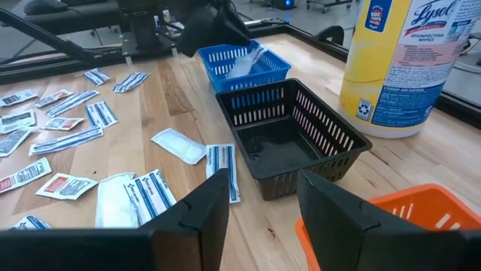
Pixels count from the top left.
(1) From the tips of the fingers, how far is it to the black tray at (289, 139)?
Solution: It measures 20.7 centimeters.
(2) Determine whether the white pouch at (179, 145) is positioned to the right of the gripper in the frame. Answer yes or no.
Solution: no
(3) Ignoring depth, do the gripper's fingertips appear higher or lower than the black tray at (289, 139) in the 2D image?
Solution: The gripper's fingertips are lower in the 2D image.
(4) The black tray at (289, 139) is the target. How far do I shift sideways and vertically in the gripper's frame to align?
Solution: Go 5.0 centimeters right and 5.6 centimeters down.
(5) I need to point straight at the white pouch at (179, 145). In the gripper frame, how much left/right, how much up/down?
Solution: Shift 9.1 centimeters left and 6.5 centimeters down.
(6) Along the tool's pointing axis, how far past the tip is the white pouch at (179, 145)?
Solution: Roughly 19.4 centimeters ahead of the tips.
